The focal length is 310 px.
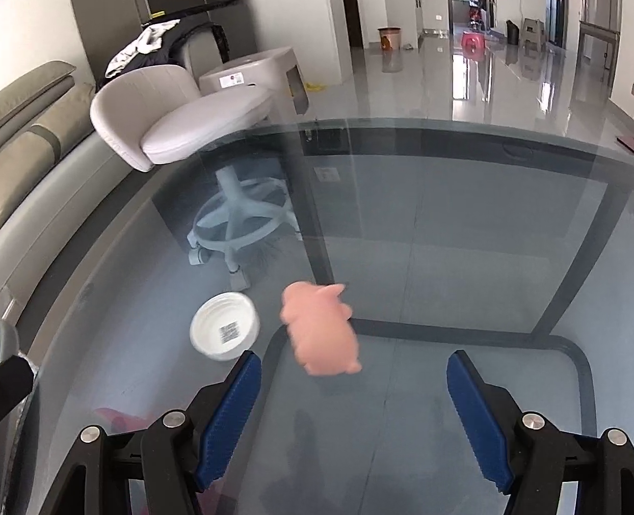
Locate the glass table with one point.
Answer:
(454, 252)

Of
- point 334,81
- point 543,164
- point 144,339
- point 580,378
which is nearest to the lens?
point 580,378

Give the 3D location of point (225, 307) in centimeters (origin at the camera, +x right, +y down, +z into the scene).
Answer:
(-5.3, 2.8, 17.2)

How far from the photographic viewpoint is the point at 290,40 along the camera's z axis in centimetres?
176.7

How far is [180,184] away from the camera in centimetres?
34.6

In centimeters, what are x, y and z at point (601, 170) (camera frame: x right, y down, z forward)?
(32.2, -11.2, 23.9)

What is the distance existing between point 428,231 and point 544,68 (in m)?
3.996

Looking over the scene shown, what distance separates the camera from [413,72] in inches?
90.21

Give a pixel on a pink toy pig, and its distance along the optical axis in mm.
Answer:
[321, 330], 130 mm

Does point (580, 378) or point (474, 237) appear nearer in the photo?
point (580, 378)

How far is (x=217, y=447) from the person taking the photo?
69mm

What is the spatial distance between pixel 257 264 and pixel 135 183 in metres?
0.771

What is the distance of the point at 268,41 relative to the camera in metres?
1.793

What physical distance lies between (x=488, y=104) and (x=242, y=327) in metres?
2.173

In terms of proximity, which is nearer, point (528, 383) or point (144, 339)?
point (528, 383)

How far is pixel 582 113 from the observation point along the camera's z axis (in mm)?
1539

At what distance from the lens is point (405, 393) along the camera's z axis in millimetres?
139

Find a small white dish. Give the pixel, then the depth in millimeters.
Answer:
(223, 325), 166 millimeters

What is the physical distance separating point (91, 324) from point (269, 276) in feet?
0.565

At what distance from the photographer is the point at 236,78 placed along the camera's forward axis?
0.807 meters
